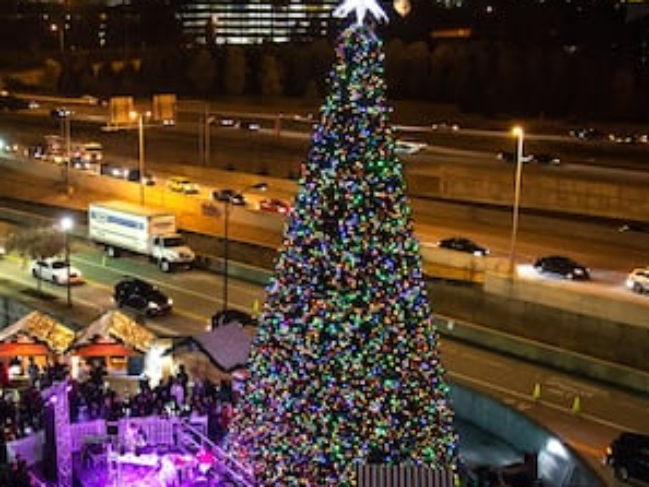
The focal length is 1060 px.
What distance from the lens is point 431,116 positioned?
78130 mm

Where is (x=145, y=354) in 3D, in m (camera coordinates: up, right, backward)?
(-2.60, -4.18, -24.33)

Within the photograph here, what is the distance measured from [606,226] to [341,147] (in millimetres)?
26664

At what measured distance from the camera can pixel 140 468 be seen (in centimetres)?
1747

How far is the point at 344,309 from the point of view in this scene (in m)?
16.5

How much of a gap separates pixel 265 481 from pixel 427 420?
2.84 m

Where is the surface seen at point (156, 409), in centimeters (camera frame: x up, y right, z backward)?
(-343, -347, -2145)

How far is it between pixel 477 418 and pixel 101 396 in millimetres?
8040

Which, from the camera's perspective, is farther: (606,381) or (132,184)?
(132,184)

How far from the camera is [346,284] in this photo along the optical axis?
54.2ft

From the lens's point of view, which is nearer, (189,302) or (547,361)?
(547,361)

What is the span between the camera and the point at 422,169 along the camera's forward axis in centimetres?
5113

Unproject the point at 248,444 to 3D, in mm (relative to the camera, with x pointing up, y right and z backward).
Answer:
(-3374, -1280, -17525)

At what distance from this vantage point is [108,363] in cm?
2474

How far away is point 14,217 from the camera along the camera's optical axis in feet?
163

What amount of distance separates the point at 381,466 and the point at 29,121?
215 feet

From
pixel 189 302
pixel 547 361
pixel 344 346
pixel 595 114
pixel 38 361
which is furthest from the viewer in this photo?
pixel 595 114

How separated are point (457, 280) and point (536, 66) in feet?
143

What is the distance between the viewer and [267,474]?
56.4 ft

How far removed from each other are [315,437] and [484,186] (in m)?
33.0

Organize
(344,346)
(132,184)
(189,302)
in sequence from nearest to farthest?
(344,346) < (189,302) < (132,184)

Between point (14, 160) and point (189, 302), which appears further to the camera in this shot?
point (14, 160)

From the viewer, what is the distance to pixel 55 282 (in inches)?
1476
